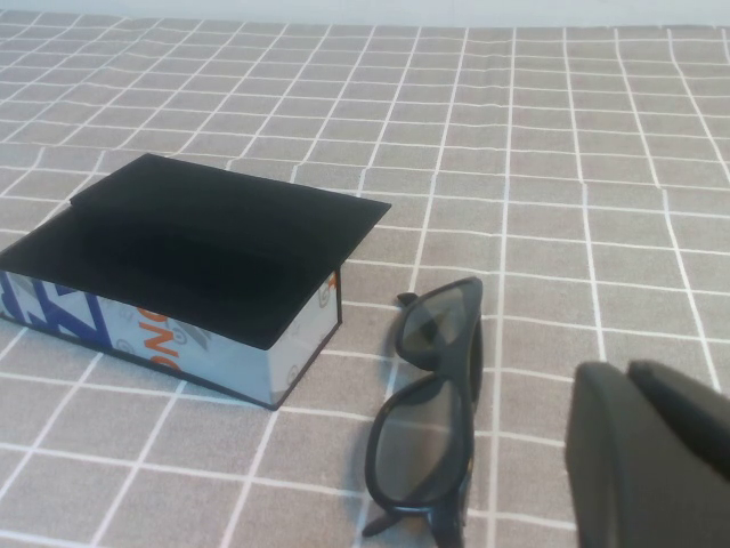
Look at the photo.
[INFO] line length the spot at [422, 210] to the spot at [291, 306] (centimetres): 16.3
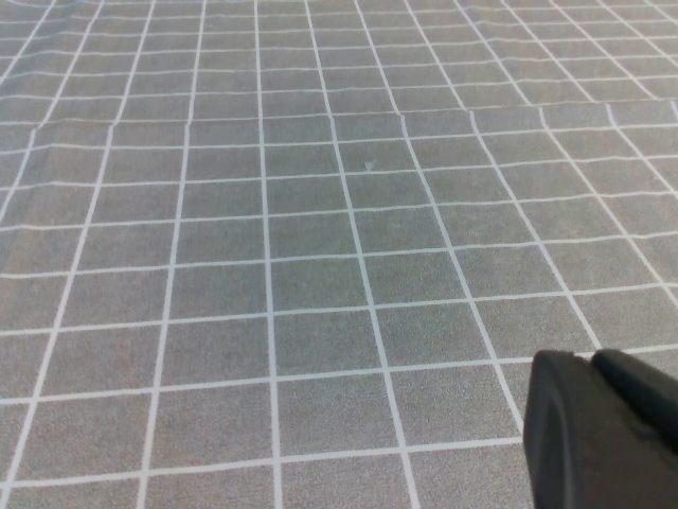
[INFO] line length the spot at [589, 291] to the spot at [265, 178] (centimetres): 21.4
